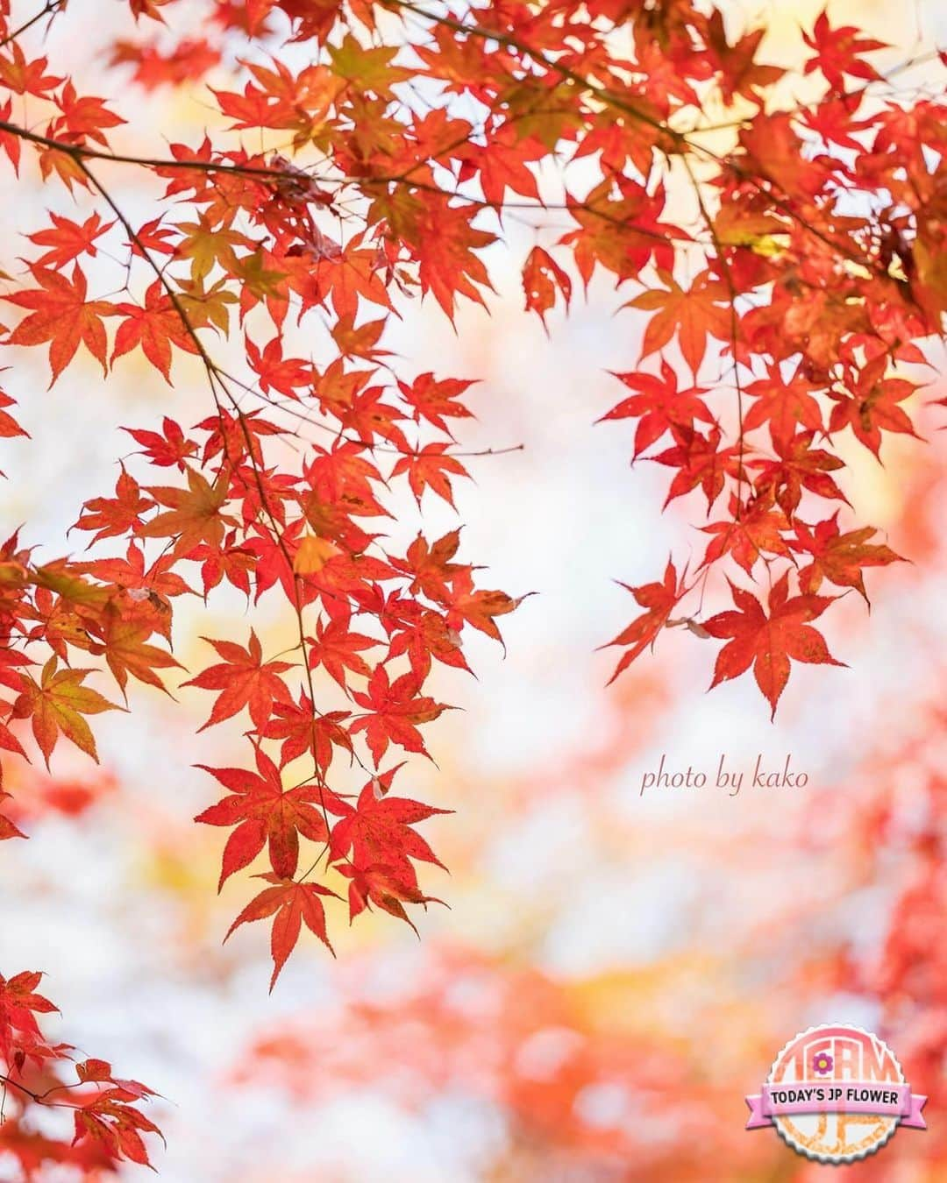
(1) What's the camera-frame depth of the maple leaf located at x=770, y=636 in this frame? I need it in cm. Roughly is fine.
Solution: 71 cm
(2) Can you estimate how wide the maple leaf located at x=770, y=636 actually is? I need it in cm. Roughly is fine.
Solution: 6 cm
